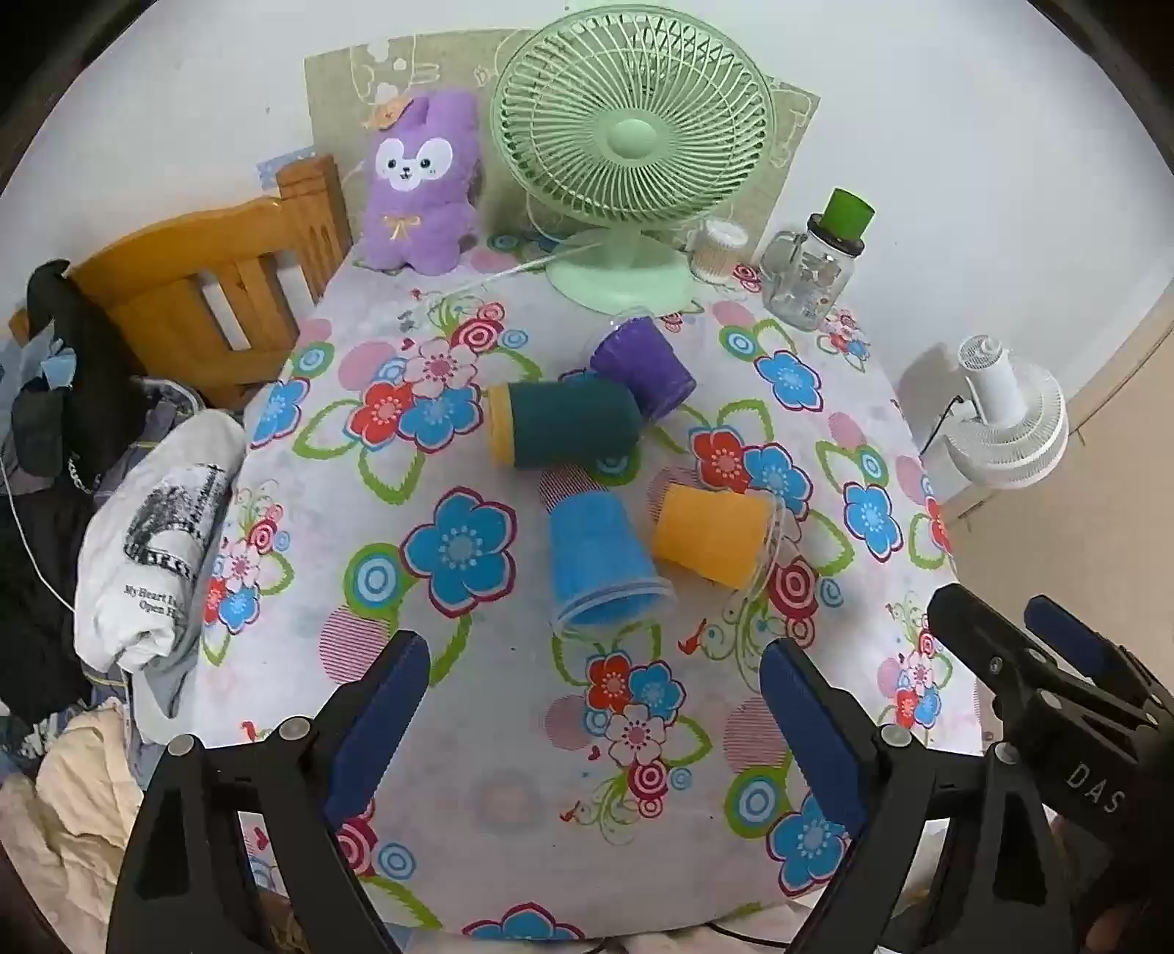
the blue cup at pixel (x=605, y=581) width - 5.9 centimeters
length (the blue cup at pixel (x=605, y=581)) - 9.2 centimeters
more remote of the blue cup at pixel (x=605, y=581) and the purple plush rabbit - the purple plush rabbit
